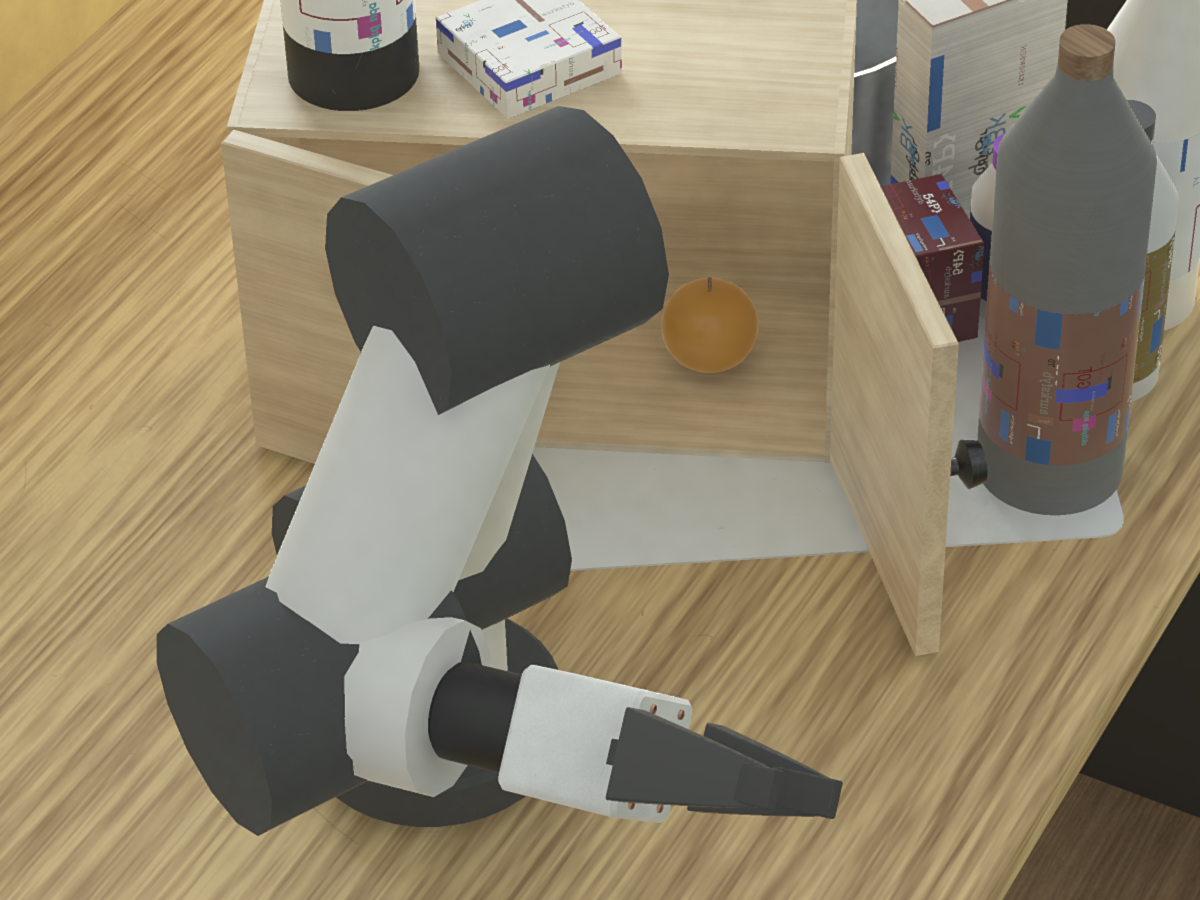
The distance between the lens and the box seen at column 528, row 50 is 2.0 metres.
A straight line from the box seen at column 528, row 50 to the bottle seen at column 1066, row 286 would be 0.3 metres long.
The distance between the camera and the point at column 307, row 467 comes out to 2.1 metres.
Seen from the camera, the bottle seen at column 1066, row 286 lies at a depth of 1.9 metres.
